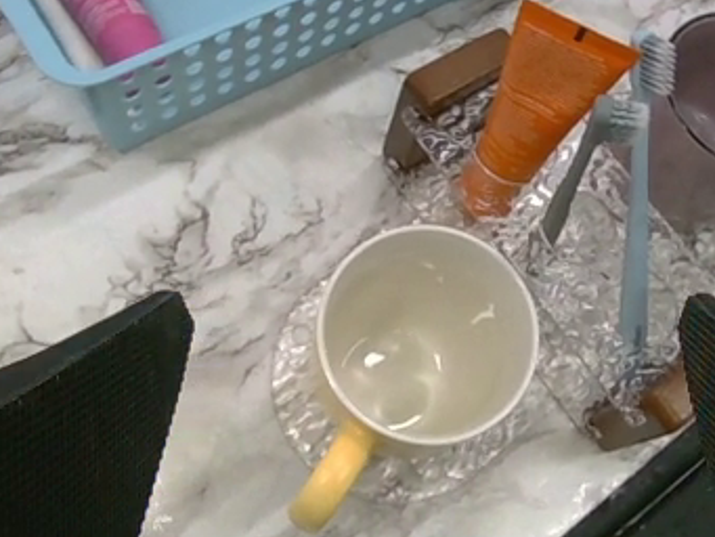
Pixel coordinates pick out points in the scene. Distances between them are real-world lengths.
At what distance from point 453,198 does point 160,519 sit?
0.19m

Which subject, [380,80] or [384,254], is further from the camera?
[380,80]

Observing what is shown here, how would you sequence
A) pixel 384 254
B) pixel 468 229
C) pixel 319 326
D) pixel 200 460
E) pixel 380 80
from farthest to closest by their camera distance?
pixel 380 80 > pixel 468 229 > pixel 200 460 > pixel 384 254 > pixel 319 326

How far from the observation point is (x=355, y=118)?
1.440ft

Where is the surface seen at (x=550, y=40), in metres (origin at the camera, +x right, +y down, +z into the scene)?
(0.070, -0.082, 0.287)

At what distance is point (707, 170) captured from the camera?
363 mm

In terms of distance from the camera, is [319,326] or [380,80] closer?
[319,326]

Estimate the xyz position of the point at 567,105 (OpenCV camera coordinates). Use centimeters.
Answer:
(8.1, -6.3, 30.9)

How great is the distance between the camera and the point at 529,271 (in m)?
0.37

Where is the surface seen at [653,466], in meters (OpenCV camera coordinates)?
(0.146, 0.098, 0.397)

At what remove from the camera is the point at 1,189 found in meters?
0.41

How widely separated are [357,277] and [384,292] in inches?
1.35

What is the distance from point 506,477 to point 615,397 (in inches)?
3.08

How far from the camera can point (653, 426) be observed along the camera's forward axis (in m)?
0.33

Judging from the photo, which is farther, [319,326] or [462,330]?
[462,330]

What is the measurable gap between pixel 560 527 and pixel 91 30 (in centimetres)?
32.9

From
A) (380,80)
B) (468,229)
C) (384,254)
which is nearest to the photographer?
(384,254)

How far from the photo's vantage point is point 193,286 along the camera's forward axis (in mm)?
401

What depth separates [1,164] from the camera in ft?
1.35

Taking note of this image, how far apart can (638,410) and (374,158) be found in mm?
187

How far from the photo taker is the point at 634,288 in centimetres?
35.2

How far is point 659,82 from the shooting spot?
277mm

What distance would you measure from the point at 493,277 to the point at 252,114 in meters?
0.18
